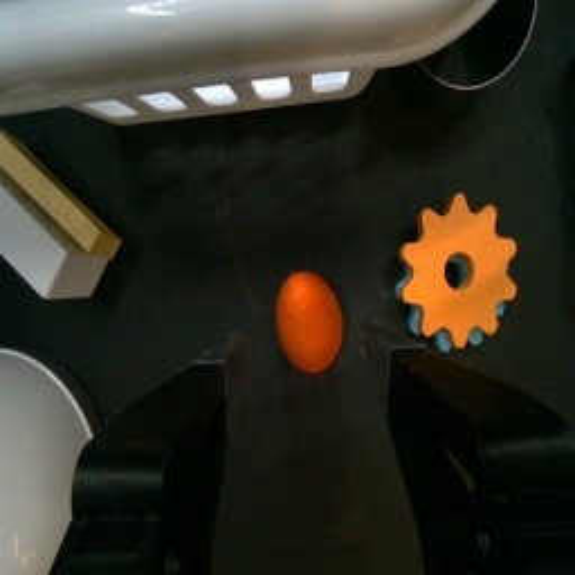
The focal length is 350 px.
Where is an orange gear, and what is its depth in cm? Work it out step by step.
Position in the image: (461, 243)
Endpoints: (407, 271), (506, 271)
Size in pixels = 506 - 407 = 99 px
Real size ≈ 4.2 cm
Distance from the camera = focal length * real size / size in pixels = 350 * 4.2 / 99 = 14.8 cm
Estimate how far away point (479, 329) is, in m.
0.158
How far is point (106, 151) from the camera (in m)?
0.191
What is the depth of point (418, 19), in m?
0.074
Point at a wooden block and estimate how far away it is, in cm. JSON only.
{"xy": [19, 162], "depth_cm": 16.9}
